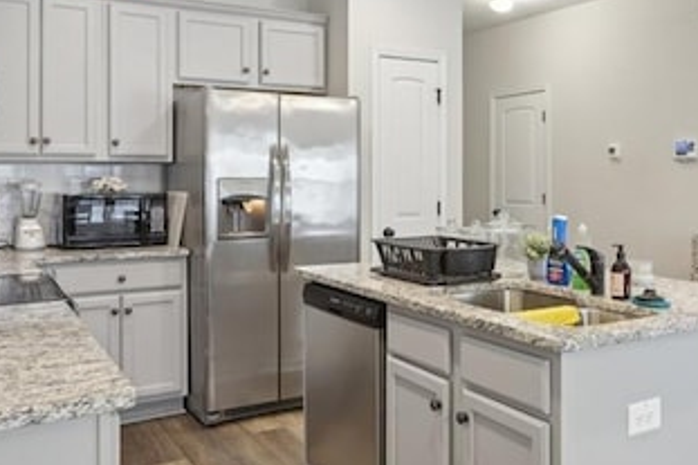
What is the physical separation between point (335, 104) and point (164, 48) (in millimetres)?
1019

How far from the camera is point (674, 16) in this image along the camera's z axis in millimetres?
4991

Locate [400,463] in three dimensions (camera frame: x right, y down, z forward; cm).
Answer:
(18, 78, 258)

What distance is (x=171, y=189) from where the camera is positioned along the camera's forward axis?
4.41 meters

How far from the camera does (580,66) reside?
5837 mm

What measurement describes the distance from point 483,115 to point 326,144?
3.16 metres

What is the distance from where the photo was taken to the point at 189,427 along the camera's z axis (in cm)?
405

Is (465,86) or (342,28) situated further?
(465,86)

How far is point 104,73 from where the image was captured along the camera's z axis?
13.4 ft

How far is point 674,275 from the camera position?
5.11m

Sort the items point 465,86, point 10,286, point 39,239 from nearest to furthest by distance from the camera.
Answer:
point 10,286
point 39,239
point 465,86

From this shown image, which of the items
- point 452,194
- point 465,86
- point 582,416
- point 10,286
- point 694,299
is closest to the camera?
point 582,416

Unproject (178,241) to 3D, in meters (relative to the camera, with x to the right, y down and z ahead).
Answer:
(-0.95, 0.04, 4.26)

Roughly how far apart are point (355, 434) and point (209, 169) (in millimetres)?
1724

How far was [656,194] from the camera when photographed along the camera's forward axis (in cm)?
524

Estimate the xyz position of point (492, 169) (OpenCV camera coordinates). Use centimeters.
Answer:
(137, -61, 688)

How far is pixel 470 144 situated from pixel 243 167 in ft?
12.1

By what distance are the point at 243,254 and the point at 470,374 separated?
6.92 feet

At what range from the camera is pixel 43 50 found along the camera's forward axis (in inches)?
155

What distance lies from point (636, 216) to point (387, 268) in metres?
3.26

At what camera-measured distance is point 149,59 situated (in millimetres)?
4173

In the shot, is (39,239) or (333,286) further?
(39,239)

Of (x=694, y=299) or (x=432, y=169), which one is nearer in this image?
(x=694, y=299)
